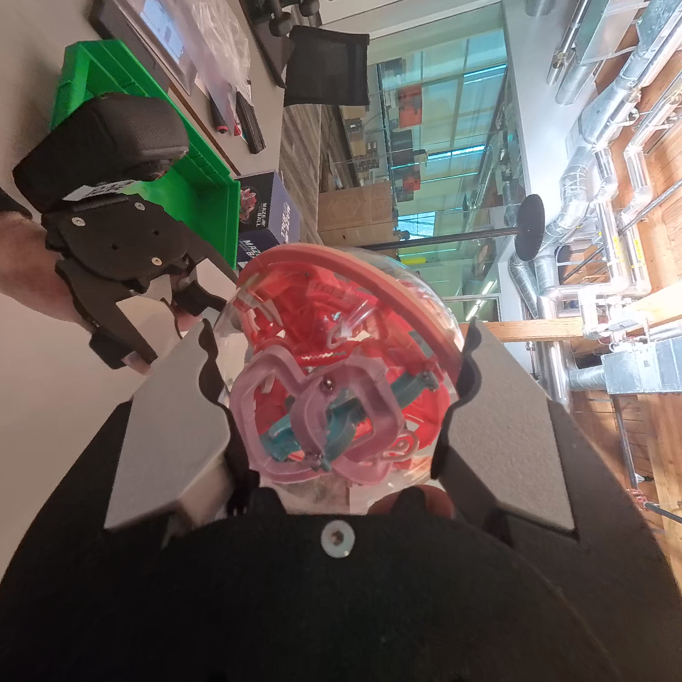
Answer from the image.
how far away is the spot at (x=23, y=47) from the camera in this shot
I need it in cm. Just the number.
36.4

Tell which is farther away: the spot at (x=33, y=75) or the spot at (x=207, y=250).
spot at (x=33, y=75)

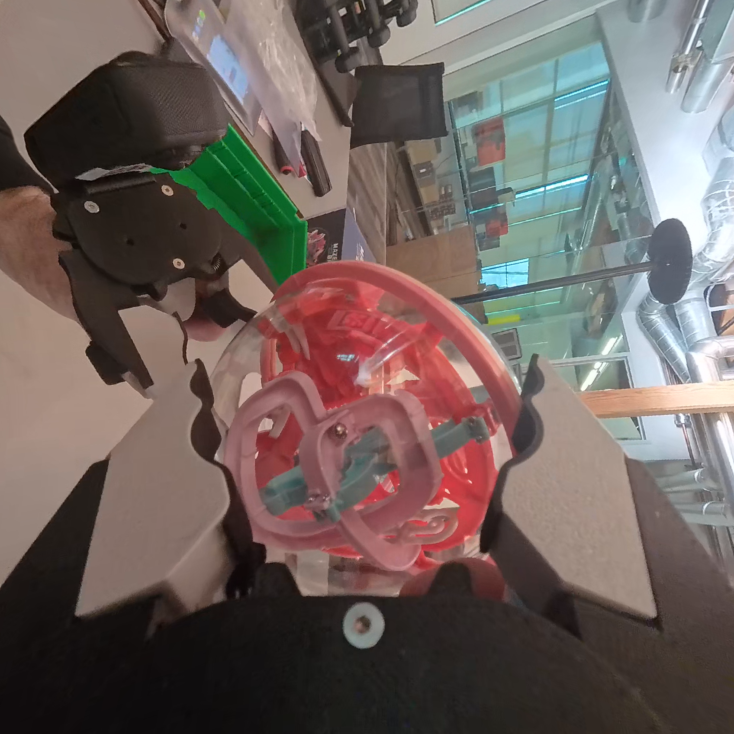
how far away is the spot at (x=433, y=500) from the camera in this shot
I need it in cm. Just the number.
13.1

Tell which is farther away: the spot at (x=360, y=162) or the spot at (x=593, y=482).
spot at (x=360, y=162)

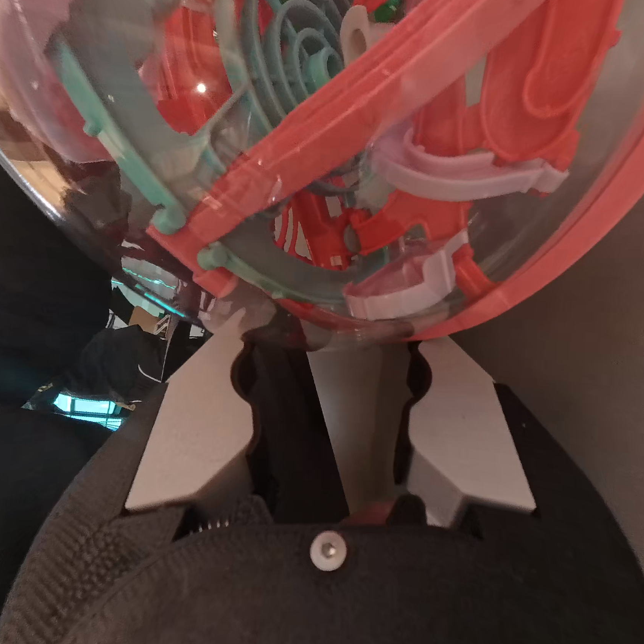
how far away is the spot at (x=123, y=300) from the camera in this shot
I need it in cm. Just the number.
265.9

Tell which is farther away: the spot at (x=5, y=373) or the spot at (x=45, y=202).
spot at (x=5, y=373)

